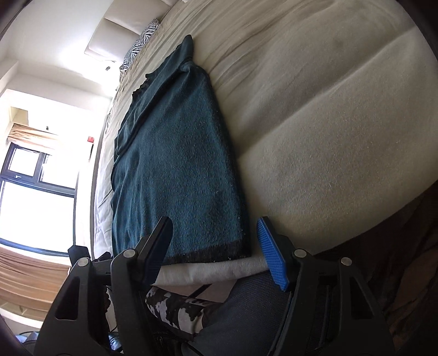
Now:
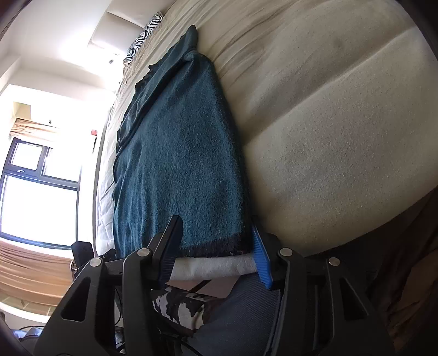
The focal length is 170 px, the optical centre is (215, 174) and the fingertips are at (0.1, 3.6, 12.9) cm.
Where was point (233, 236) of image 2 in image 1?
[234, 242]
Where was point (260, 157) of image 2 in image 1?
[254, 168]
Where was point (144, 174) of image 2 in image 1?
[143, 183]
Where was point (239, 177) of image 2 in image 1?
[235, 188]
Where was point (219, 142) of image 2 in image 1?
[215, 154]
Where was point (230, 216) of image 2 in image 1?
[228, 223]
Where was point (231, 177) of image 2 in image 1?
[227, 187]
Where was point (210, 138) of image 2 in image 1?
[206, 150]
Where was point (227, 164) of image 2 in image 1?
[223, 175]
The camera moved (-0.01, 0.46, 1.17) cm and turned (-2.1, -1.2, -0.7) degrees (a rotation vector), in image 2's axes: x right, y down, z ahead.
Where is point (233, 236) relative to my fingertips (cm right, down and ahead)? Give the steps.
In image 1: (234, 242)
Lens distortion: small
With the camera's turn undone = (234, 242) rotated by (2.1, 1.2, 0.7) degrees = (237, 235)
Disparity in x = 237 - 233 = 4 px, too small to triangulate
Depth by eye ≈ 13.7 cm
Right of the camera ≈ 1.5 cm
Down from the camera ≈ 5.2 cm
From the fingertips = (right, down, depth) - fingertips = (1.5, 5.2, 13.7) - (0.1, 3.6, 12.9) = (1.4, 1.6, 0.8) cm
Between the fingers? maybe
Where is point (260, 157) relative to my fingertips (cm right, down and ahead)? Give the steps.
In image 1: (254, 168)
Lens distortion: small
With the camera's turn undone = (254, 168) rotated by (2.1, 1.2, 0.7) degrees = (258, 162)
Disparity in y = 162 - 157 = 5 px, too small to triangulate
Depth by eye ≈ 14.9 cm
Right of the camera ≈ 4.1 cm
Down from the camera ≈ -1.6 cm
From the fingertips = (right, down, depth) - fingertips = (4.1, -1.6, 14.9) - (0.1, 3.6, 12.9) = (4.0, -5.2, 2.0) cm
Between the fingers? no
